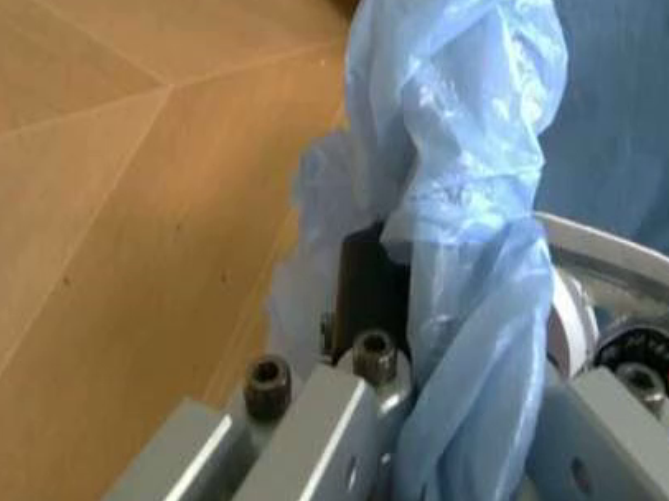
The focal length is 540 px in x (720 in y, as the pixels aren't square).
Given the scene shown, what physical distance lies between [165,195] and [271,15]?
168mm

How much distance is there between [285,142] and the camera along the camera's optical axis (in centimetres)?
47.6

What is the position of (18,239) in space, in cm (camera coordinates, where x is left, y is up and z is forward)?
(25.1, 0.7, 44.2)

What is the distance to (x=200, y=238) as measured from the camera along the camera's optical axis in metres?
0.45

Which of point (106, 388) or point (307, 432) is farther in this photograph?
point (106, 388)

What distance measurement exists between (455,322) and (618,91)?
14.5 centimetres

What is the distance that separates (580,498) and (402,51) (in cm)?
6.6

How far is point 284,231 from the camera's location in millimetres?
453

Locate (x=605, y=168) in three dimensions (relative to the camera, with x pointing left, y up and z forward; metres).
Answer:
(-0.113, 0.025, 0.213)

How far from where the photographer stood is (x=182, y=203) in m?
0.46

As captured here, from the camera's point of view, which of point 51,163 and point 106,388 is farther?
point 51,163

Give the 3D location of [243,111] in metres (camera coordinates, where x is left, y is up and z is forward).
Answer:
(0.081, 0.095, 0.484)

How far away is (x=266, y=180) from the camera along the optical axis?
465mm

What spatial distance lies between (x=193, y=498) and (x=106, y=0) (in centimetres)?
52.1

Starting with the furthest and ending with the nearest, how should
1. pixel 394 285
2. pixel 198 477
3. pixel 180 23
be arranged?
1. pixel 180 23
2. pixel 394 285
3. pixel 198 477

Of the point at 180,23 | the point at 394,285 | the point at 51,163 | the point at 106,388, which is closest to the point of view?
the point at 394,285

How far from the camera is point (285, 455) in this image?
0.07m

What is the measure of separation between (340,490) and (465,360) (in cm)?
2.7

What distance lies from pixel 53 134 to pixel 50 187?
38mm

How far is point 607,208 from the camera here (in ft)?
0.72

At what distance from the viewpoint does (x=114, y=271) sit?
0.44 meters

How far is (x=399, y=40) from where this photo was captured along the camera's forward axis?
10.1 centimetres

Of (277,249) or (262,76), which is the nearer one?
(277,249)
